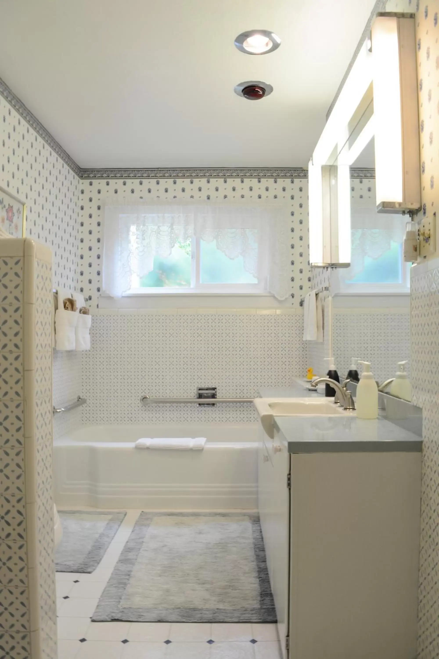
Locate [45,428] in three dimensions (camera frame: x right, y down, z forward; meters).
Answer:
(-0.49, 0.28, 1.40)

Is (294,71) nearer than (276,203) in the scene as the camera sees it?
Yes

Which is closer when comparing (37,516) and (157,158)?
(37,516)

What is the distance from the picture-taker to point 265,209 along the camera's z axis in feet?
13.2

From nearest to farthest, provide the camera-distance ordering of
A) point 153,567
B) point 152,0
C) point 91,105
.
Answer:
point 152,0 → point 153,567 → point 91,105

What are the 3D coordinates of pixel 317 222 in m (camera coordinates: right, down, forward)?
(0.57, -0.61, 2.85)

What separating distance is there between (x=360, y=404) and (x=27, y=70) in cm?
231

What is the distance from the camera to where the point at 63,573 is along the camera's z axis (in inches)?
93.5

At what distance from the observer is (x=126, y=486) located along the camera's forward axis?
10.7 ft

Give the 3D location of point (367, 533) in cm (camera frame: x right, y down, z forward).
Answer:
(45, 62, 150)

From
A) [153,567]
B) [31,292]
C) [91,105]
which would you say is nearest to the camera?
[31,292]

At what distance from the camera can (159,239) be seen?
156 inches

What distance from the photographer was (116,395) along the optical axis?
158 inches

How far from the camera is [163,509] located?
3.21m

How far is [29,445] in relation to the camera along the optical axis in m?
1.31

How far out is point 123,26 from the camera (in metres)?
2.17

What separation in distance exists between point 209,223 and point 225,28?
1842 mm

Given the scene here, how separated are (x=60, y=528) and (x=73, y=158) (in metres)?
2.96

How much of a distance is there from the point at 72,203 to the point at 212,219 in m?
1.10

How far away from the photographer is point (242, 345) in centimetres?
401

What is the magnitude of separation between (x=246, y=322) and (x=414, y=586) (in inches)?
105

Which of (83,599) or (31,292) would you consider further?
(83,599)

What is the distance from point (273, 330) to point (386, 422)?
7.16 ft
